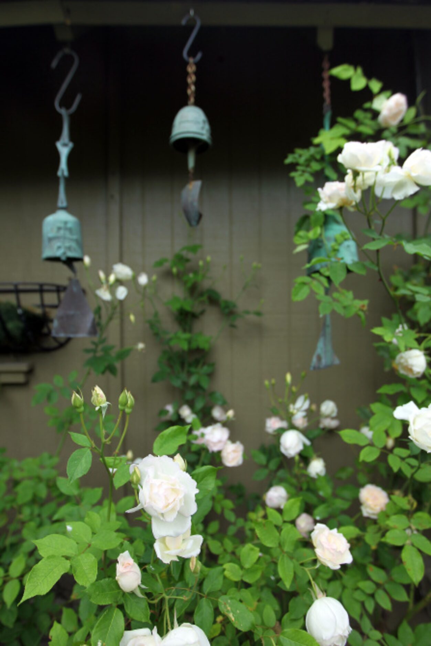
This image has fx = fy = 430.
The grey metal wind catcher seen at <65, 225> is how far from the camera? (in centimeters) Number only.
97.2
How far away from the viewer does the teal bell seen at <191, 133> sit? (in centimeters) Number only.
93.7
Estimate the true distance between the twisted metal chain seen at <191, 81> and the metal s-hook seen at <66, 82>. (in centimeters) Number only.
29.7
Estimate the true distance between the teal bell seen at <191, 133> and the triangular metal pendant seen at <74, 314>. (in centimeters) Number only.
49.4
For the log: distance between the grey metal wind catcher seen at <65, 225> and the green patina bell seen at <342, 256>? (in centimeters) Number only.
61.6
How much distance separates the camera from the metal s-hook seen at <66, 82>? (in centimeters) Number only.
100.2
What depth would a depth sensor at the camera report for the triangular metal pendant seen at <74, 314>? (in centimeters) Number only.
102.7
